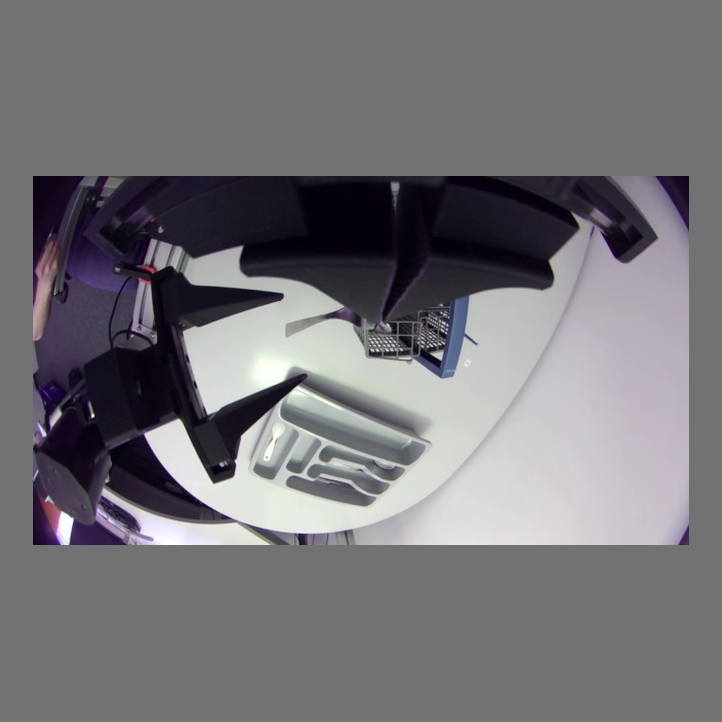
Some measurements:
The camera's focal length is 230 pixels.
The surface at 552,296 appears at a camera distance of 482 mm.
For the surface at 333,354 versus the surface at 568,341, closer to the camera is the surface at 333,354.
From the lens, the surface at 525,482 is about 499 mm away.
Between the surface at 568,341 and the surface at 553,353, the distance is 67 mm.
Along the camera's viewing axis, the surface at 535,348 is 550 mm out.
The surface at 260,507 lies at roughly 599 mm from the camera.
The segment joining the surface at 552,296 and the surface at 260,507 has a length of 1091 mm.
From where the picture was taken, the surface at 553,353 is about 545 mm away.
